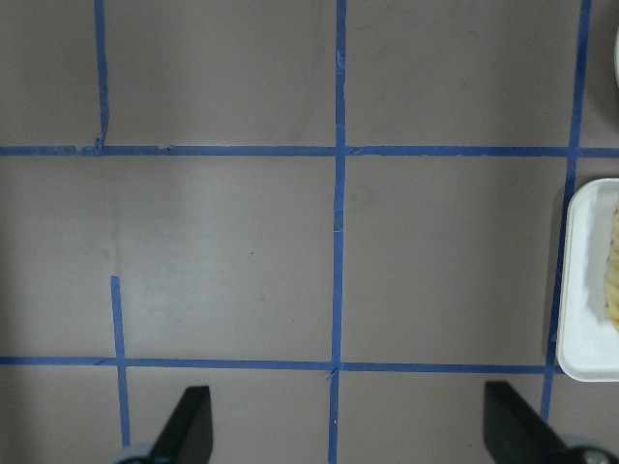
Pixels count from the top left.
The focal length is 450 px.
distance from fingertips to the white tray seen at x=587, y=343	44.4 cm
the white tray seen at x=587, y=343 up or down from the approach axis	down
